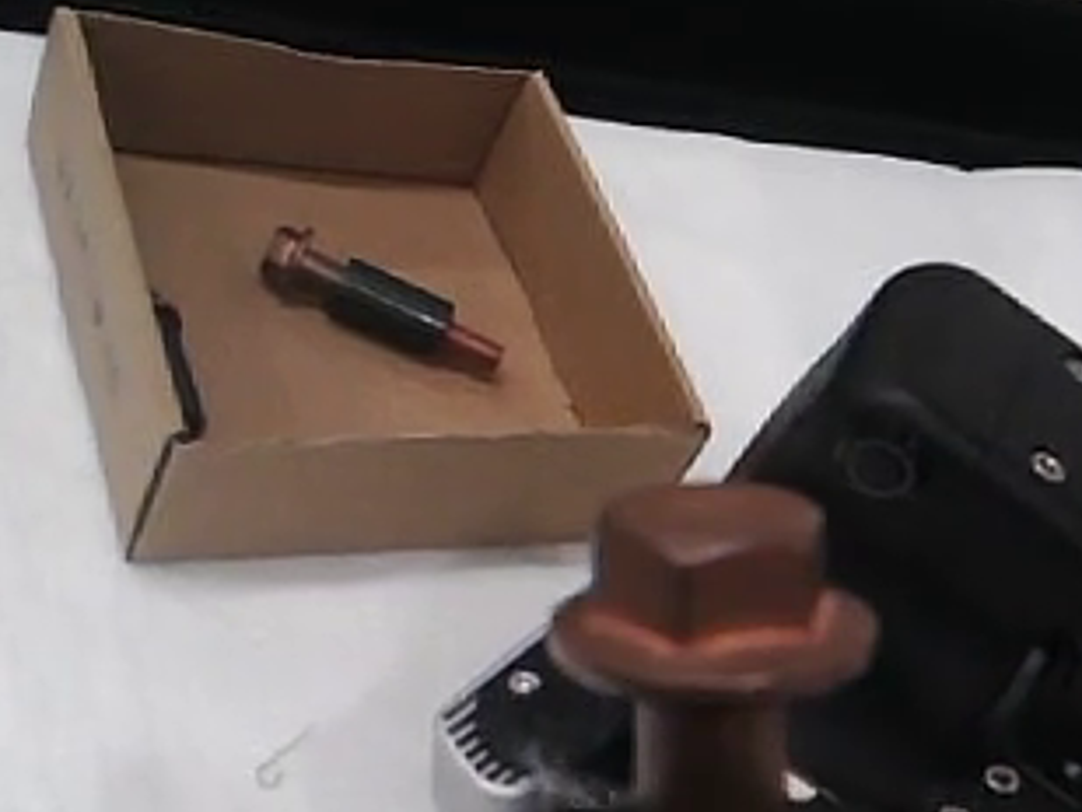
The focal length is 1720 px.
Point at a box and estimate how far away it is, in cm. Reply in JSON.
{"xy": [285, 477], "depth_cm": 40.8}
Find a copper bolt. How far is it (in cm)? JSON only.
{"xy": [712, 617], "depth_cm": 10.0}
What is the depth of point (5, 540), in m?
0.406
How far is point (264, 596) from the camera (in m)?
0.428
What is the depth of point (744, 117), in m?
0.693
